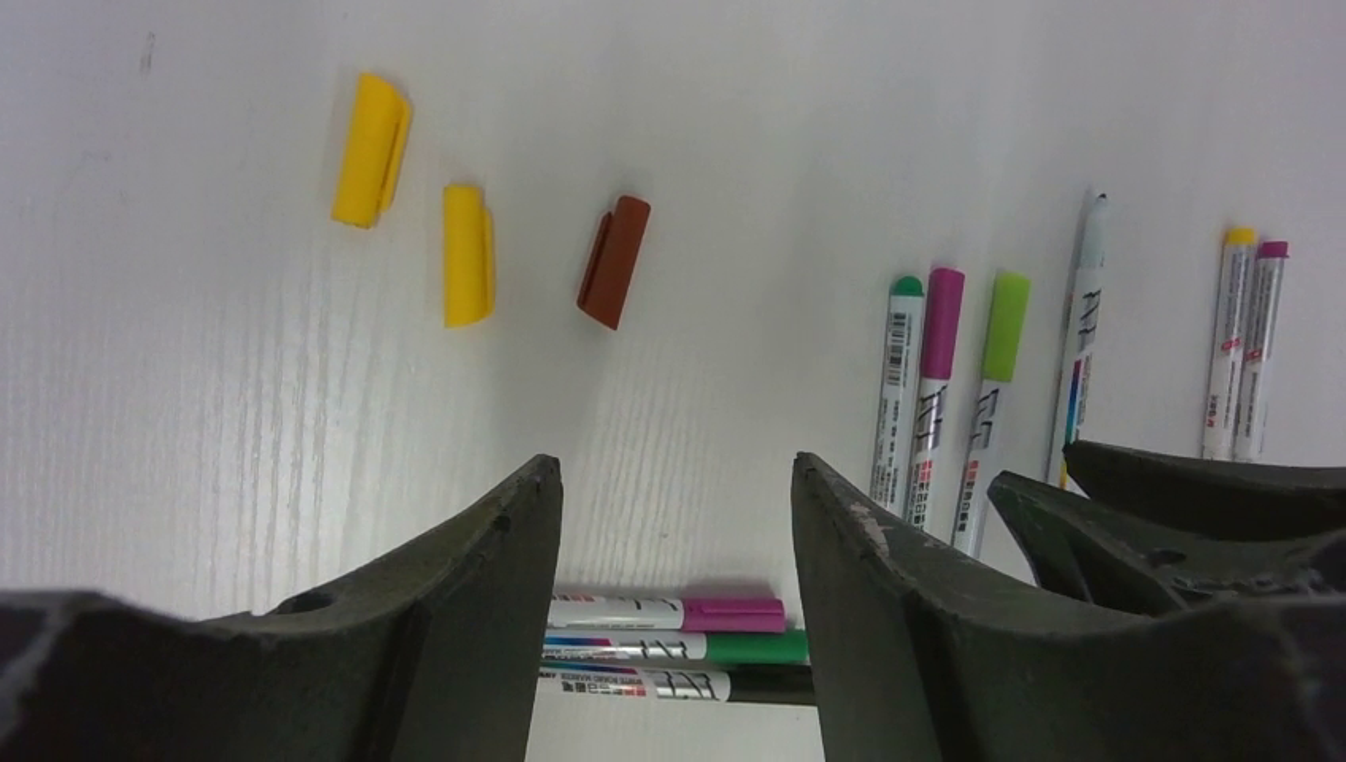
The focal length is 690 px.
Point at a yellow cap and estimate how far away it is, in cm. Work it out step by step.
Position in the image: (380, 115)
Endpoints: (358, 226), (388, 83)
Span in pixels = sqrt((388 - 358)**2 + (226 - 83)**2) = 146 px
Physical span ~ 4.1 cm
Distance = focal length * physical span / span in pixels = 690 * 4.1 / 146 = 19.4 cm
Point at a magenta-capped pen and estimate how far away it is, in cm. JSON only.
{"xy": [946, 278], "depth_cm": 25.5}
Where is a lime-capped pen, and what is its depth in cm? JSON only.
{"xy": [1011, 286], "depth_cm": 26.6}
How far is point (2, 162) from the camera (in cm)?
17.5
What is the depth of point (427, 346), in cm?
21.1
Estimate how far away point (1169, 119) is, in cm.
28.7
